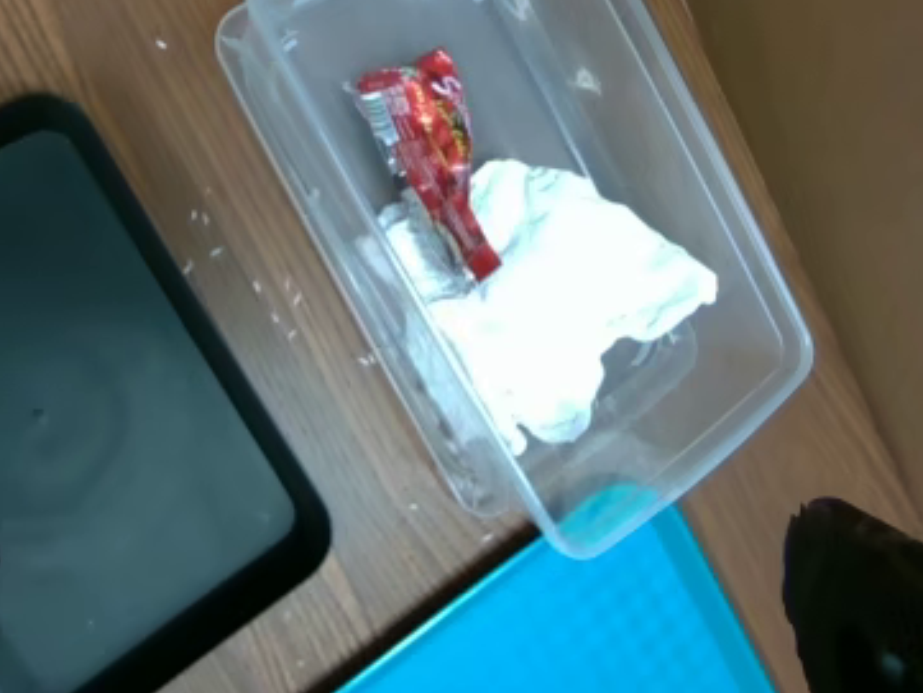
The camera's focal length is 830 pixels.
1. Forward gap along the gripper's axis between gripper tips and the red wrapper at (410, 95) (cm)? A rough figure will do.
Approx. 39 centimeters.
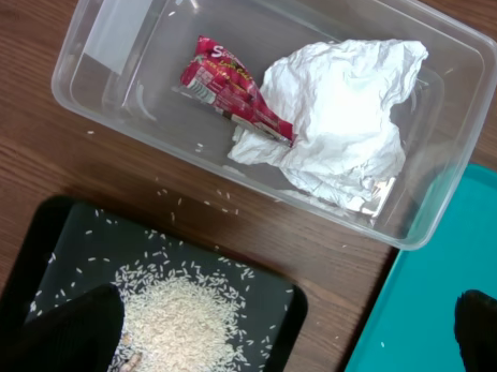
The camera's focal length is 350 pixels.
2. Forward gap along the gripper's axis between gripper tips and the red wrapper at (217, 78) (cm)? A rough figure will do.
Approx. 28 centimeters.
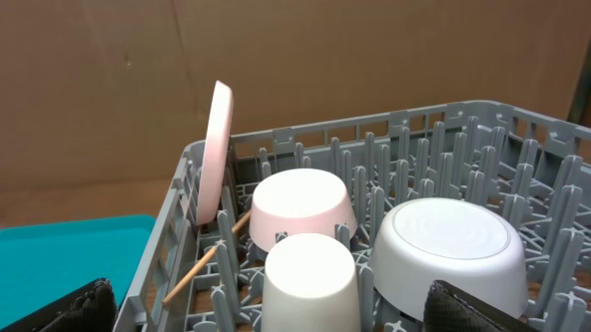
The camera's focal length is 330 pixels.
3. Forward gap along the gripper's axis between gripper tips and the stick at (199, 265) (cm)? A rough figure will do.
Approx. 17 centimeters.
